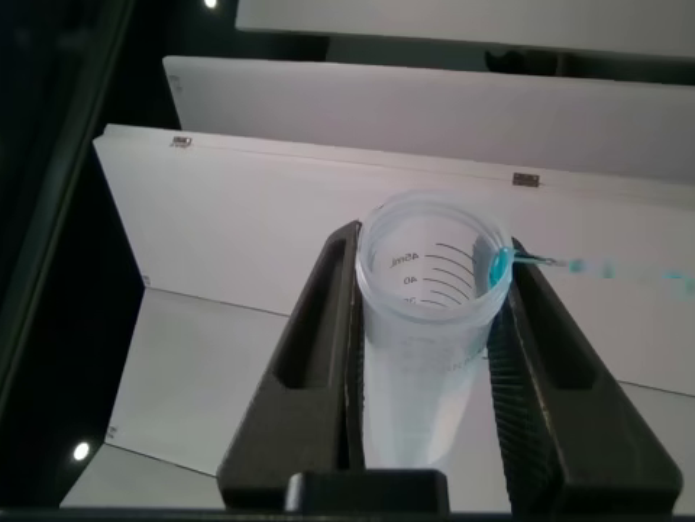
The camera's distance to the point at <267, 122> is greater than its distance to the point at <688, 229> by 45 cm.
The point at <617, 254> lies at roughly 78 cm from the camera.
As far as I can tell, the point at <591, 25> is 123 cm from the camera.
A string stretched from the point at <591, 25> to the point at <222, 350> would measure 130 cm.
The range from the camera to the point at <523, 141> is 98 cm.
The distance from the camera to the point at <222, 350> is 115 cm.
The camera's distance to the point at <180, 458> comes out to 113 cm.
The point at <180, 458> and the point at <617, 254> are 104 cm apart.
